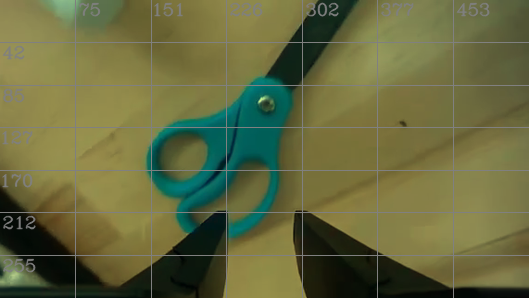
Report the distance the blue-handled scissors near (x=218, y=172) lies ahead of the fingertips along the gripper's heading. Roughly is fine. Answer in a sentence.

In the pointing direction, the distance still to close between the jaws and the blue-handled scissors near (x=218, y=172) is 2 centimetres.

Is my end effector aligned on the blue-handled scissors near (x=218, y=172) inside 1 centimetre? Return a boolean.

false

